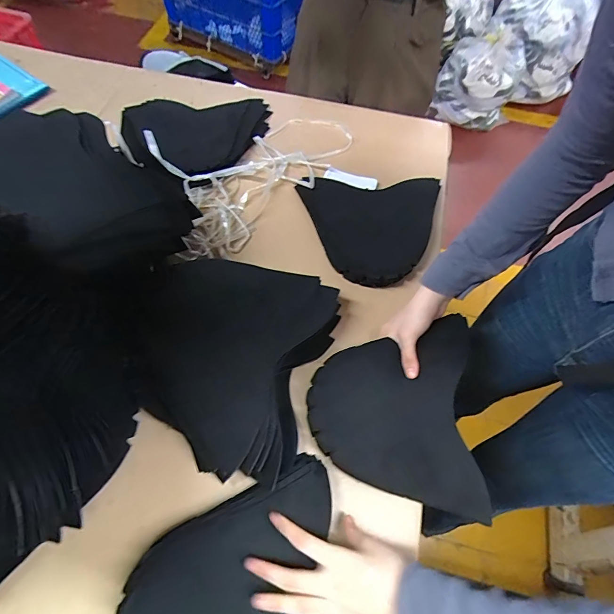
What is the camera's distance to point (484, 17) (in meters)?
1.711

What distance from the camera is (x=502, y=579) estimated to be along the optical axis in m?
1.014

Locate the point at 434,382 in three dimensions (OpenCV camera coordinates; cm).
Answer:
(16.9, 10.0, 47.4)

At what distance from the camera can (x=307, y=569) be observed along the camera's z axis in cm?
35.7

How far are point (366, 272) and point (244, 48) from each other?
2.035 m

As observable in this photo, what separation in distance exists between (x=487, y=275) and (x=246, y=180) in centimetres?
44.9

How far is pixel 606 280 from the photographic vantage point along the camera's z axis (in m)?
0.365

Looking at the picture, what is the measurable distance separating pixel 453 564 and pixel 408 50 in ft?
4.328

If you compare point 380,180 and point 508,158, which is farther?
point 508,158

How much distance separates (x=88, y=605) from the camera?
1.313 feet

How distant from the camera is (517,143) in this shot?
1.961m

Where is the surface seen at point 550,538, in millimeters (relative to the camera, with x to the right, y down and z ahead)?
(706, 672, 1039)

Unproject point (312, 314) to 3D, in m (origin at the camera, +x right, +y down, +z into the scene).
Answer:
(0.008, 0.010, 0.510)

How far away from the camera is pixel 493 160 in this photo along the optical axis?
6.447ft

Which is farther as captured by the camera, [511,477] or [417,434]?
[511,477]

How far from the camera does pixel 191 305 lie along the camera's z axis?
1.605 ft

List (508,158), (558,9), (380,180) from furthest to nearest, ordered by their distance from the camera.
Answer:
(508,158), (558,9), (380,180)

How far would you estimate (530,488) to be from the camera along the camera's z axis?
549mm

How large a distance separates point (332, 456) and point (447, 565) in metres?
0.909

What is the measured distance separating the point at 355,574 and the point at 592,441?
356 millimetres

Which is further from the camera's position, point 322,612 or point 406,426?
point 406,426

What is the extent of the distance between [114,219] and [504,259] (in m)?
0.486

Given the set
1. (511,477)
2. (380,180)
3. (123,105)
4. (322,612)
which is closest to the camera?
(322,612)
